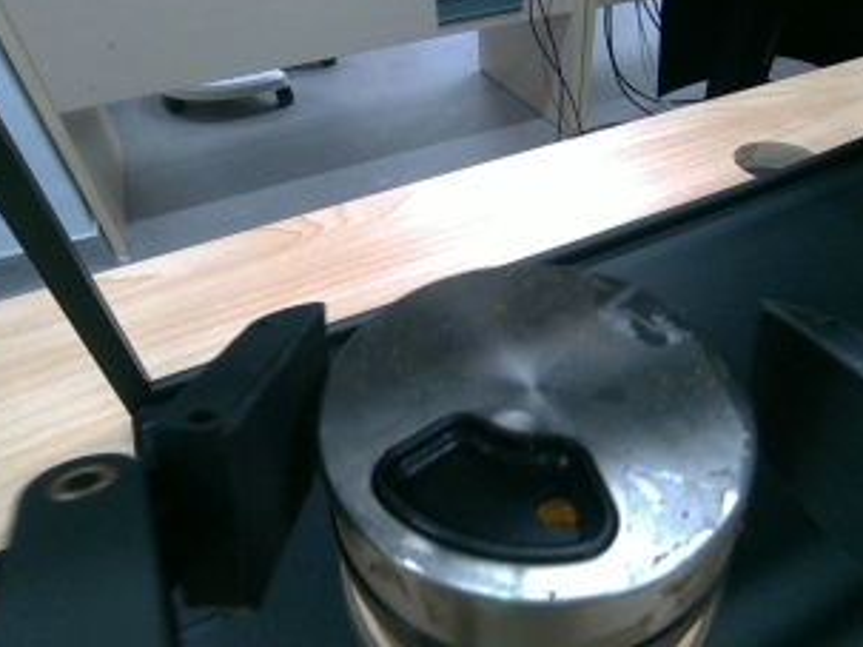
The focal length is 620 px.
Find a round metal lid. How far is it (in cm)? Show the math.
Pixel: (531, 446)
Edges: (320, 437), (753, 437)
Apparent size = 753 - 320 = 433 px
Real size: about 5.2 cm
Distance = focal length * real size / apparent size = 620 * 5.2 / 433 = 7.4 cm
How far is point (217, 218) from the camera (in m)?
1.525
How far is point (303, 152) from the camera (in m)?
1.780
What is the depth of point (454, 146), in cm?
178.8
